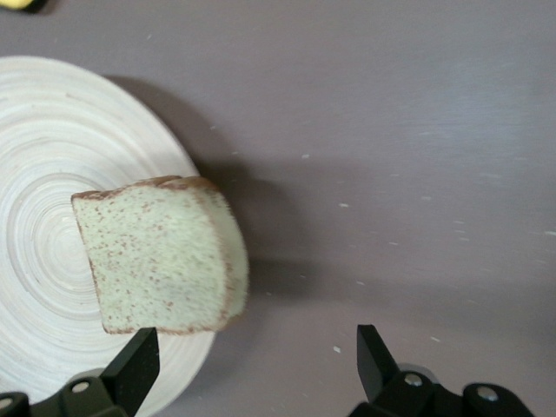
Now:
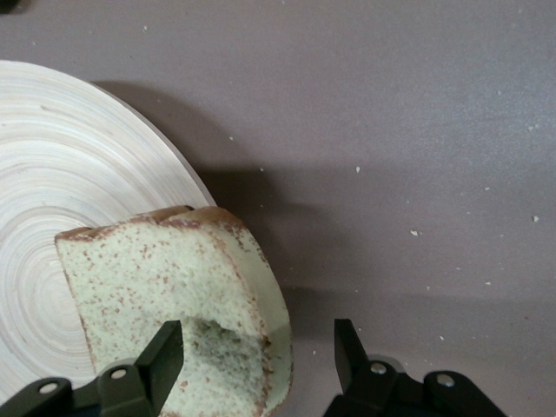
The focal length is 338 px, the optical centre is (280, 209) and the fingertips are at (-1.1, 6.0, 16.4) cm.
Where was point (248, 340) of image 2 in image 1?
[217, 267]
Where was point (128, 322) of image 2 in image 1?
[128, 261]
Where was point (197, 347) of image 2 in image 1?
[181, 276]
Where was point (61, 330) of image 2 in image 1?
[69, 273]
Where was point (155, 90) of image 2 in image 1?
[155, 86]
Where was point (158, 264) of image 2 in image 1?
[155, 216]
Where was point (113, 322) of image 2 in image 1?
[116, 262]
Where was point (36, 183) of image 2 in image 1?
[55, 154]
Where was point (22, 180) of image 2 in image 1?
[43, 150]
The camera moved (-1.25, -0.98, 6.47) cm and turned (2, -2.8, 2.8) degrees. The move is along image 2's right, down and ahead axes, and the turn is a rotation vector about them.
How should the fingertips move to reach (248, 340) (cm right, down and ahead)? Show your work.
In image 1: (217, 267)
Lens distortion: small
Corrected for the turn = (217, 267) rotated by (-2, 2.8, -2.8) degrees = (237, 281)
Shift in y = 281 − 340 = -59 px
Pixels from centre = 281 − 209 = 72 px
Depth = (focal length × move down − pixels from centre × move ahead) / shift = (338 × (-0.98) − 72 × 6.47) / (-59) = (-331.24 − 465.84) / (-59) = -797.08 / (-59) = 13.5 cm
Right of the camera = (x − centre x) × depth / focal length = (248 − 280) × 13.5 / 338 = -1.3 cm
Down from the camera = (y − centre y) × depth / focal length = (340 − 209) × 13.5 / 338 = 5.2 cm
From the fingertips = (right, down, depth) − fingertips = (-1.3, 5.2, 13.5) − (-1.1, 6.0, 16.4) = (-0.2, -0.8, -2.9) cm
Would the fingertips close on that exact spot? maybe
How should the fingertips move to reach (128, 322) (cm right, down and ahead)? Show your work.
In image 1: (128, 261)
Lens distortion: small
Corrected for the turn = (128, 261) rotated by (-2, 2.8, -2.8) degrees = (150, 279)
Shift in y = 279 − 322 = -43 px
Pixels from centre = 279 − 209 = 70 px
Depth = (focal length × move down − pixels from centre × move ahead) / shift = (338 × (-0.98) − 70 × 6.47) / (-43) = (-331.24 − 452.9) / (-43) = -784.14 / (-43) = 18.2 cm
Right of the camera ≈ -8.3 cm
Down from the camera ≈ 6.2 cm
From the fingertips = (right, down, depth) − fingertips = (-8.3, 6.2, 18.2) − (-1.1, 6.0, 16.4) = (-7.2, 0.2, 1.8) cm
Would the fingertips close on that exact spot? no
